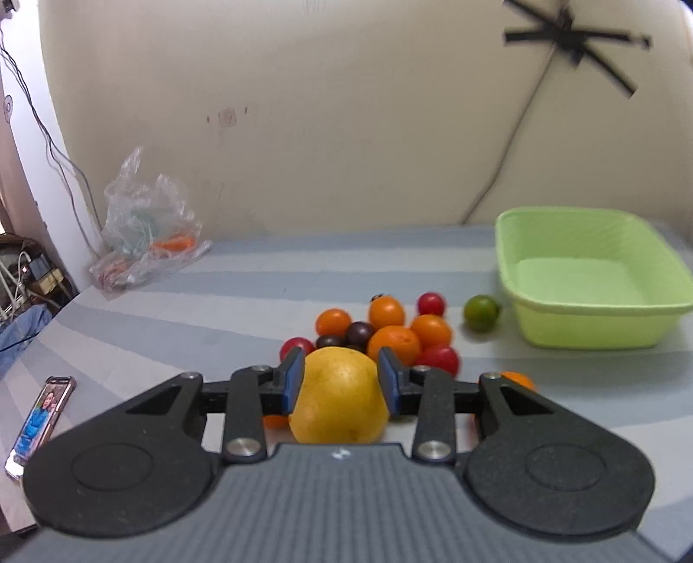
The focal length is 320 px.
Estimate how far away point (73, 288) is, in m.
0.68
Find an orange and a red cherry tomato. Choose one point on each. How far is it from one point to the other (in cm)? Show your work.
Orange: pixel (400, 339), depth ≈ 20.6 cm
Red cherry tomato: pixel (432, 303), depth ≈ 25.8 cm
Offset across the image ≈ 4.1 cm
Depth offset = 25.8 - 20.6 = 5.2 cm
Total distance = √(offset across the image² + depth offset²) = √(4.1² + 5.2²) = 6.6 cm
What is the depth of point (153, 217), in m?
0.55
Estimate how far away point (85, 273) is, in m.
0.71
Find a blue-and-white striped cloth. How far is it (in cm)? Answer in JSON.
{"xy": [222, 315], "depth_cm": 35.3}
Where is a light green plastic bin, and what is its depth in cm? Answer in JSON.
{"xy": [588, 278], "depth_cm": 25.1}
